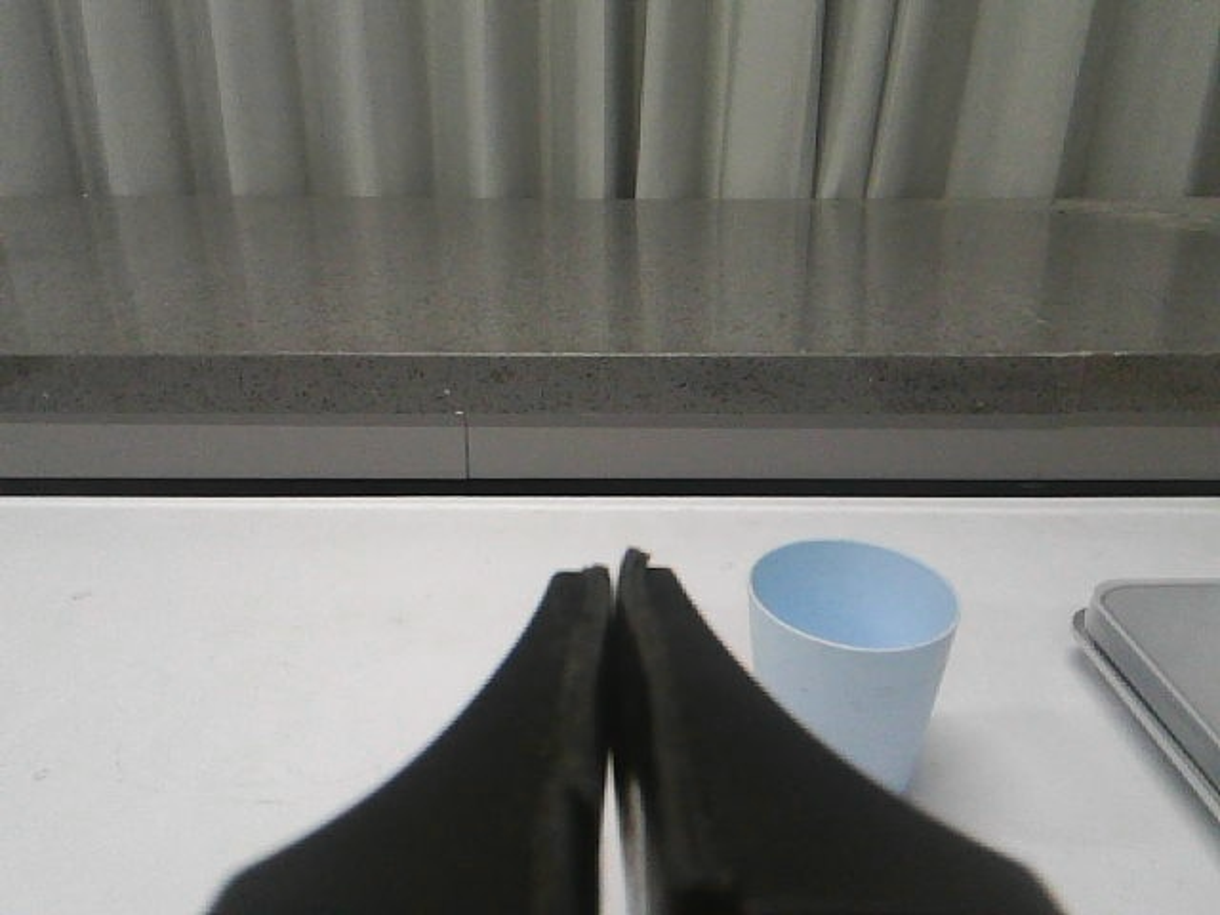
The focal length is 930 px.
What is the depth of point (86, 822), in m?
0.35
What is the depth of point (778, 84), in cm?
109.5
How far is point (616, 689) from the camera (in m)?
0.11
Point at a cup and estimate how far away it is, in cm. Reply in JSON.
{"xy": [853, 620], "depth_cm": 38.6}
